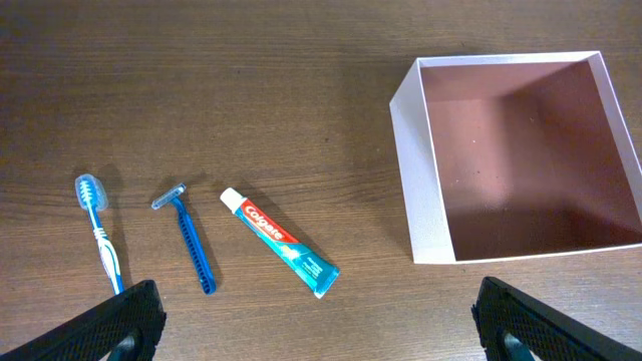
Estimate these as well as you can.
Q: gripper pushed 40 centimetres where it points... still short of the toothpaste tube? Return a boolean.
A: false
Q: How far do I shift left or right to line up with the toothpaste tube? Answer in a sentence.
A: To line the gripper up with the toothpaste tube, it needs to move 0.4 centimetres left.
